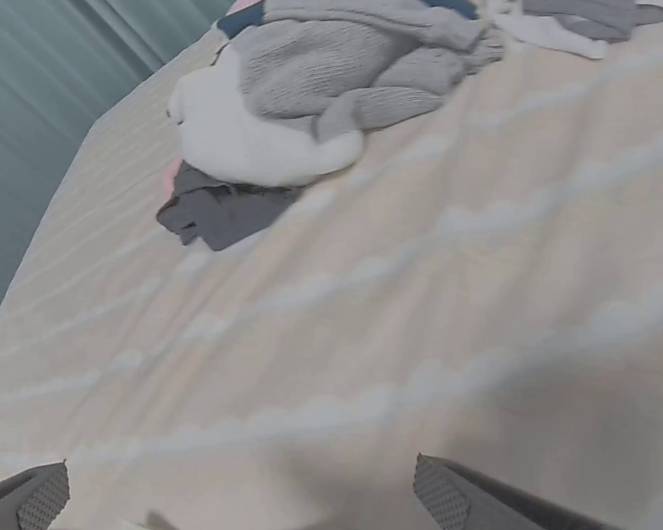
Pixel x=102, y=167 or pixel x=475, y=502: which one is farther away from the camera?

Pixel x=102, y=167, I'd say.

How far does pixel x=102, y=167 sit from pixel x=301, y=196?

57.7 centimeters or so.

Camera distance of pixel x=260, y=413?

Its depth is about 18.4 centimeters.

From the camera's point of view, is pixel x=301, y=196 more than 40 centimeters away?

No

